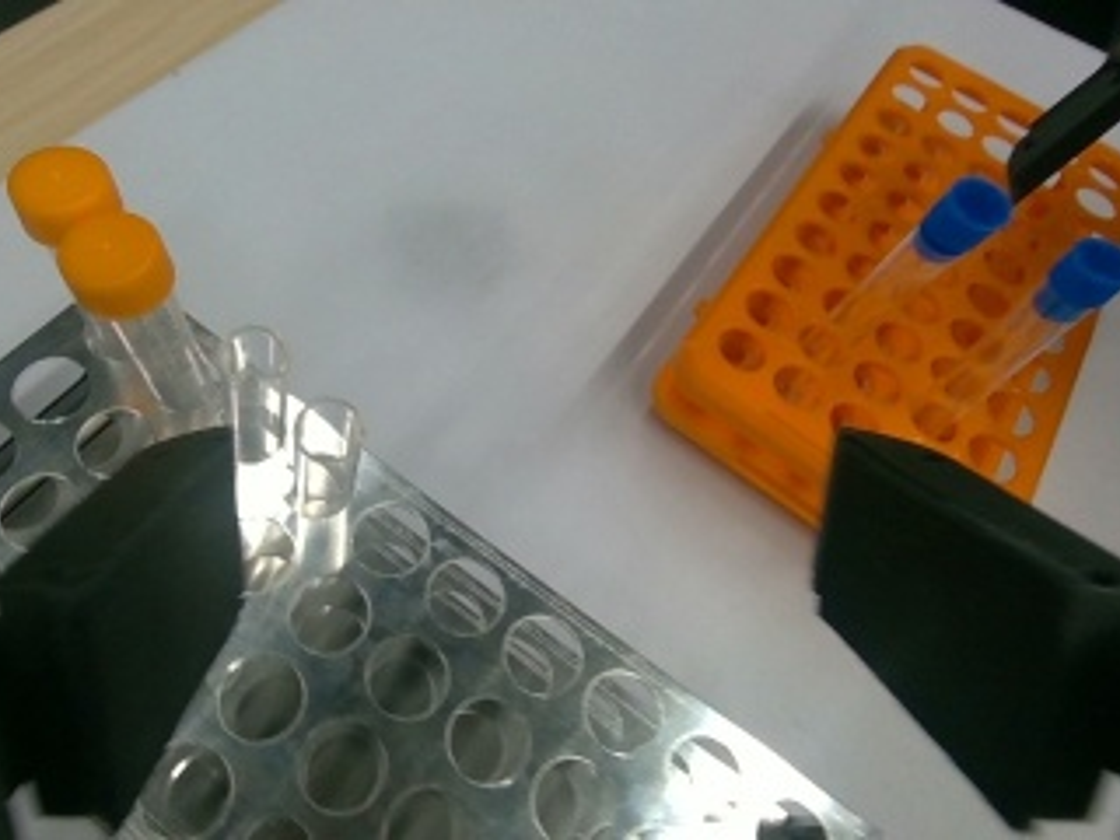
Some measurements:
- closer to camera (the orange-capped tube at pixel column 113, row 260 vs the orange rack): the orange-capped tube
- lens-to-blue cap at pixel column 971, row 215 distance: 19 centimeters
